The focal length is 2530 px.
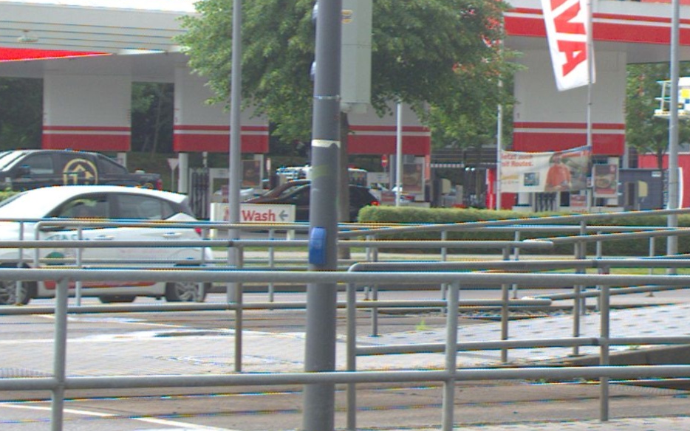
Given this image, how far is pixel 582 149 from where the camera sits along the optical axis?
66.7 metres

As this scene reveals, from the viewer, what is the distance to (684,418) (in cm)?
1436

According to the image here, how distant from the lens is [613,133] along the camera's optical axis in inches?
2630

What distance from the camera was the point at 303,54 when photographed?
42.3 meters

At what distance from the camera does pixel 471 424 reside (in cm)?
1387

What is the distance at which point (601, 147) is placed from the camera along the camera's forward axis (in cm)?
6686

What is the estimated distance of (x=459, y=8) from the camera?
42.3m

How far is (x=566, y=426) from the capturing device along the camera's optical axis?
1374 centimetres

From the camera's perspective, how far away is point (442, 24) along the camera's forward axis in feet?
138

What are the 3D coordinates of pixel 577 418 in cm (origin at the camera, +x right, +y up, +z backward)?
(132, -115, -1440)
